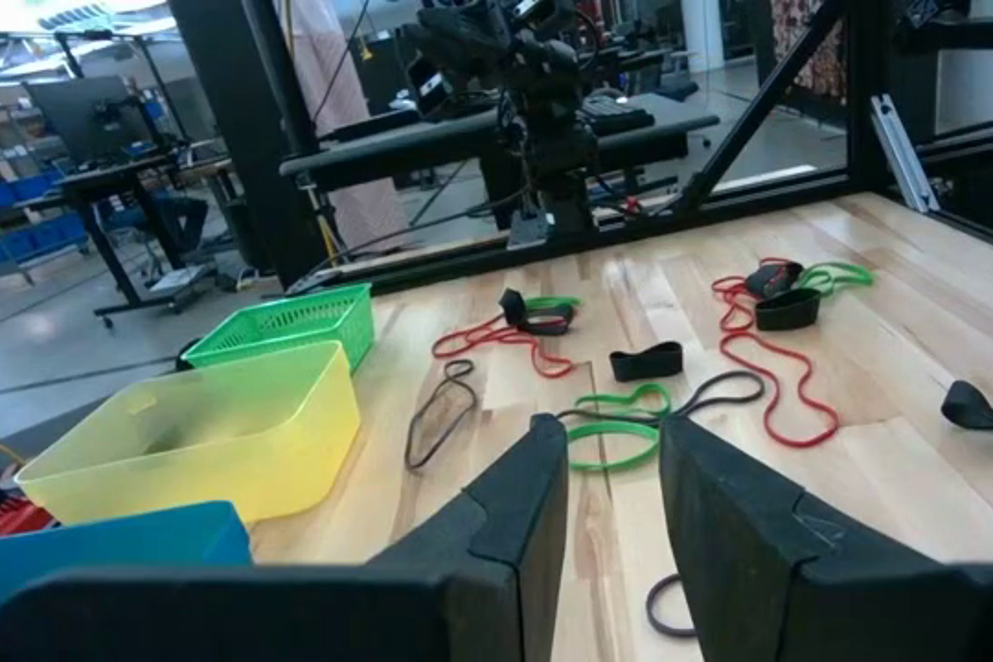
Gripper needs to face the yellow basket near (x=247, y=456). What's the shift across and up/down? 19.7 cm left, 13.2 cm down
sideways offset the blue bin near (x=194, y=534) vs gripper 19.6 cm left
Determine the axial distance between the fingertips and the blue bin near (x=194, y=534). 15.0 cm
If we only count the gripper's forward direction, how far is the yellow basket near (x=247, y=456) from the fingertips? 21.0 cm
